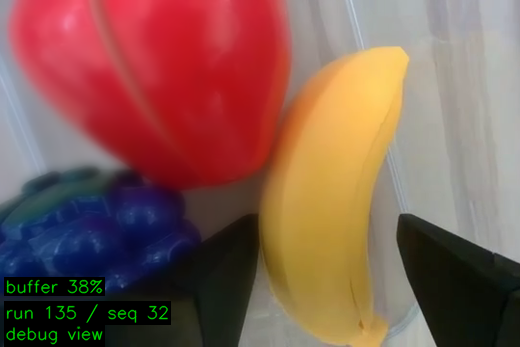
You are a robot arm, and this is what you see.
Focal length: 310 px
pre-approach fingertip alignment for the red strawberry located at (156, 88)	Left 3.9 cm and up 5.1 cm.
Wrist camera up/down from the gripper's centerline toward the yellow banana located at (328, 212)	Up.
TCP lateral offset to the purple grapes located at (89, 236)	Left 5.4 cm.
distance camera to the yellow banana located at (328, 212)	8.9 cm.
